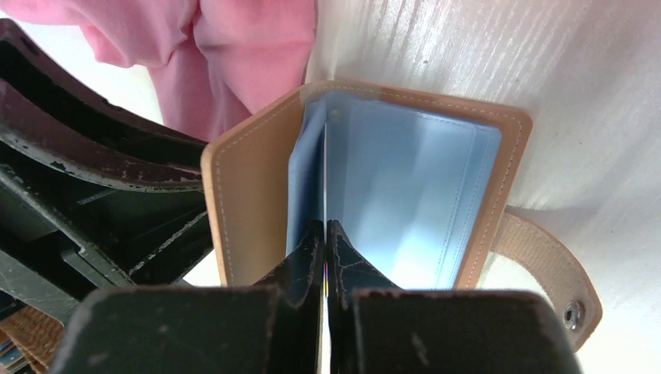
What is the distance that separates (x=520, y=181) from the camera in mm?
128

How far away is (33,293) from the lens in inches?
4.37

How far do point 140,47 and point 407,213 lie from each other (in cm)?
16.5

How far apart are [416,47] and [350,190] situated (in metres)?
0.07

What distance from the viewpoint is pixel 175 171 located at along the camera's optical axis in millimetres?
133

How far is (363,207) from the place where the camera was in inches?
6.39

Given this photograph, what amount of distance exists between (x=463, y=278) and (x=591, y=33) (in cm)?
10.7

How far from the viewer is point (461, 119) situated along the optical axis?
0.412 feet

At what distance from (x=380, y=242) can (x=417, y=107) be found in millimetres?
68

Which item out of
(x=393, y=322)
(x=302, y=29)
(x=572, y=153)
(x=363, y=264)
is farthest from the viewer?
(x=302, y=29)

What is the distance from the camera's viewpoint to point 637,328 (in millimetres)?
129

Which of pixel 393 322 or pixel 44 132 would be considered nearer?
pixel 393 322

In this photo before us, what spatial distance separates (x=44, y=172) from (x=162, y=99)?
10.6cm

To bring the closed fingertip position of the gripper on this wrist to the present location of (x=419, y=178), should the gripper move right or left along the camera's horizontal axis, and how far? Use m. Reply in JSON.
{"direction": "right", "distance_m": 0.040}

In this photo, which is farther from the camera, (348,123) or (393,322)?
(348,123)

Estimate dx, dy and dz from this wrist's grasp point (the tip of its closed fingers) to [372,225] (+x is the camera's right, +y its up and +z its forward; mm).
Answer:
(23, -1, 15)

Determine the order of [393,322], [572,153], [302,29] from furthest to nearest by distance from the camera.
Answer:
1. [302,29]
2. [572,153]
3. [393,322]

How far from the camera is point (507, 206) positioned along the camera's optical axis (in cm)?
13.6

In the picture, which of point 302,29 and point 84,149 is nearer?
point 84,149

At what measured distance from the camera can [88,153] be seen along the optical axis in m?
0.10

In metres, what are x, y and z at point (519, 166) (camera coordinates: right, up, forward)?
(0.070, 0.008, 0.123)

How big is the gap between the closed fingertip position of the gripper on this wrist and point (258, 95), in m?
0.07

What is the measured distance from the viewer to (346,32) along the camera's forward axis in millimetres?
134

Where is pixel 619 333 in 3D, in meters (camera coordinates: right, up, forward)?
(0.116, -0.058, 0.133)

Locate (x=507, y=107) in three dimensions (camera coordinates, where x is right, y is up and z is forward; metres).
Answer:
(0.062, 0.028, 0.117)

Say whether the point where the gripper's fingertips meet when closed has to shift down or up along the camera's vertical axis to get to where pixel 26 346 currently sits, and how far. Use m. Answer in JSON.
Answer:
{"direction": "down", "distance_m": 0.249}

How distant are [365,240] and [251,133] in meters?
0.08
